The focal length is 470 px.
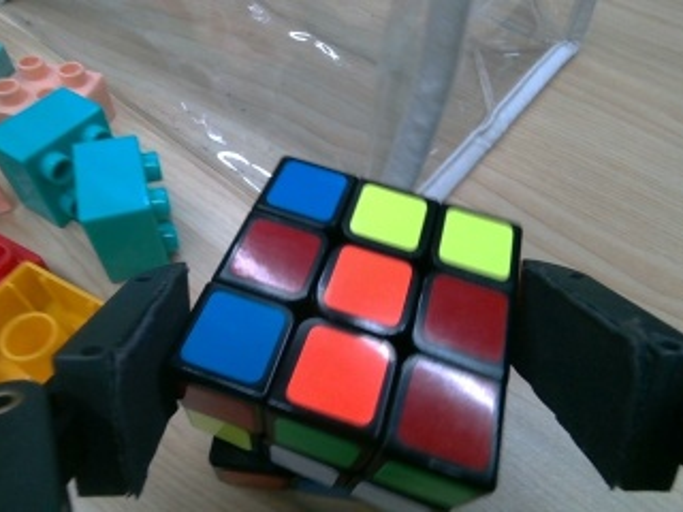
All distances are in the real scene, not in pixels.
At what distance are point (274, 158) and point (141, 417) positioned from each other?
0.134 metres

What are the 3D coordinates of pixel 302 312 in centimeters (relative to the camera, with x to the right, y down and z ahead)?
(-0.7, 1.0, 7.9)

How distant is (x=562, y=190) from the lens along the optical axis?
7.67 inches

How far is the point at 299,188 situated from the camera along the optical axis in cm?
9.3

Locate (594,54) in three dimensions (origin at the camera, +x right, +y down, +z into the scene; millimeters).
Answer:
(138, -111, 263)

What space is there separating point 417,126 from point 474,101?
12.1cm

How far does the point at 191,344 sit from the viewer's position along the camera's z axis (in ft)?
0.238

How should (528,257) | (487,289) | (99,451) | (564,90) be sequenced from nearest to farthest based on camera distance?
(99,451) → (487,289) → (528,257) → (564,90)

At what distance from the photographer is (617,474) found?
2.67 inches

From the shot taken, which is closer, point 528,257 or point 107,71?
point 528,257

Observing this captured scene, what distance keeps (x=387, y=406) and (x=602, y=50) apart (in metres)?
0.277

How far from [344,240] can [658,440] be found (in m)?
0.056

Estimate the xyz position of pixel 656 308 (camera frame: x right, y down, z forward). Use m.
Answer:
(0.108, 0.018, 0.166)

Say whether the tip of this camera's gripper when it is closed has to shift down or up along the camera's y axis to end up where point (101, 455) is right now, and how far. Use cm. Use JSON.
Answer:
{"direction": "down", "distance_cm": 2.1}

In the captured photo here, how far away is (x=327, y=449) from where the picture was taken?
7.1 cm

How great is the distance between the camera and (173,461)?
0.385 feet

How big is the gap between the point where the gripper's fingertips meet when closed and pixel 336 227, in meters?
0.027

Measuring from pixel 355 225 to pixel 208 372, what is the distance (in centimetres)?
3.8

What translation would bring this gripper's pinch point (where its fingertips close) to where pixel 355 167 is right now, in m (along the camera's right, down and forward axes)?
(0.003, -0.042, 0.075)

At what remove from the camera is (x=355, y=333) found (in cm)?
7.6

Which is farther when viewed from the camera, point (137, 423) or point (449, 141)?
point (449, 141)

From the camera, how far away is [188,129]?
7.45 inches

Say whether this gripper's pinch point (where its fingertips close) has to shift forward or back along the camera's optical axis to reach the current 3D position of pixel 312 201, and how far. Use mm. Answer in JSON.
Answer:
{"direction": "back", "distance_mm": 21}

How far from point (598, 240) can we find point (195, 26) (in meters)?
0.211

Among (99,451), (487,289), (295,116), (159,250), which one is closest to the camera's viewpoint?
(99,451)

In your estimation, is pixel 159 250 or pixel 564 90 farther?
pixel 564 90

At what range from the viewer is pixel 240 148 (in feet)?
0.611
